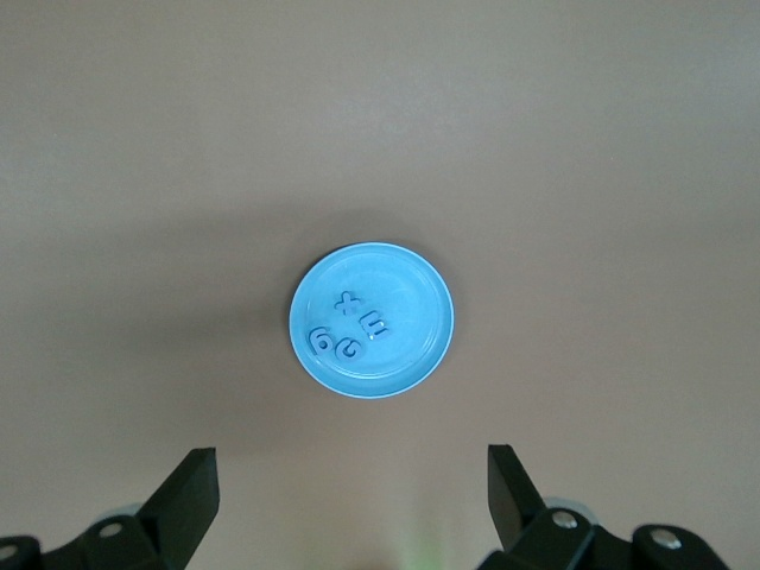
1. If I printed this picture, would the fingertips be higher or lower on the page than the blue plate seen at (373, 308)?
Lower.
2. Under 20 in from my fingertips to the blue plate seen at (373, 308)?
Yes.
